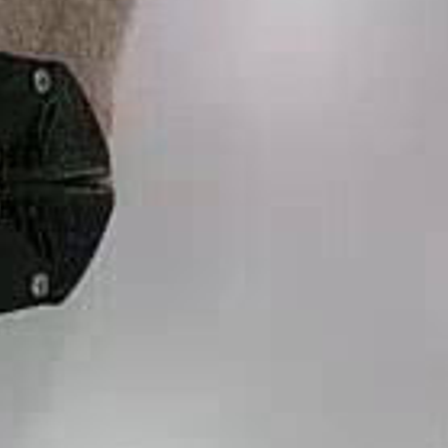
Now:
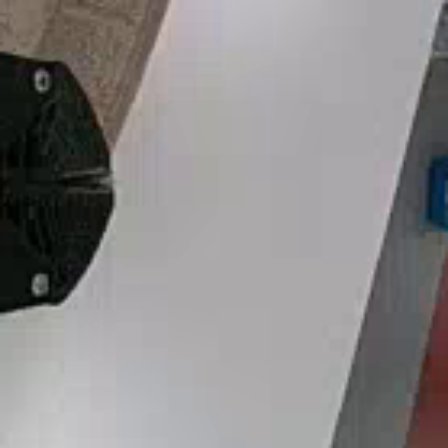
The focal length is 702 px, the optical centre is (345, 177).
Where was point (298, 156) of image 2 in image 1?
[390, 225]
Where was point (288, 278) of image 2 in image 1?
[386, 358]
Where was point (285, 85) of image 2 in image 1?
[373, 151]
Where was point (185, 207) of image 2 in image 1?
[279, 291]
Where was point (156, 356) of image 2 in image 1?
out of view
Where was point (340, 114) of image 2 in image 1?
[429, 177]
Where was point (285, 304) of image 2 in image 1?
[384, 387]
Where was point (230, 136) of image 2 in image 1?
[321, 211]
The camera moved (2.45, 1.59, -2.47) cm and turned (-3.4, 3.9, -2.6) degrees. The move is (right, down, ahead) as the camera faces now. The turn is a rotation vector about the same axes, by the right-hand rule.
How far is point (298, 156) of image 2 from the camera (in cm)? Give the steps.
In image 1: (390, 225)
Lens distortion: small
Without the rotation = (390, 225) rotated by (3.4, -3.9, 2.6) degrees = (341, 184)
Disparity in x = 341 - 298 = 43 px
Pixels from centre = 341 - 345 = -4 px
Depth = (focal length · move right - pixels from centre · move ahead) / disparity = (702 · 2.45 - (-4) · (-2.47)) / 43 = (1719.9 - 9.88) / 43 = 1710.02 / 43 = 39.8 cm
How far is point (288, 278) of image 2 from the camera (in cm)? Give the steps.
In image 1: (386, 358)
Lens distortion: small
Without the rotation = (386, 358) rotated by (3.4, -3.9, 2.6) degrees = (331, 315)
Disparity in x = 331 - 288 = 43 px
Pixels from centre = 331 - 345 = -14 px
Depth = (focal length · move right - pixels from centre · move ahead) / disparity = (702 · 2.45 - (-14) · (-2.47)) / 43 = (1719.9 - 34.58) / 43 = 1685.32 / 43 = 39.2 cm
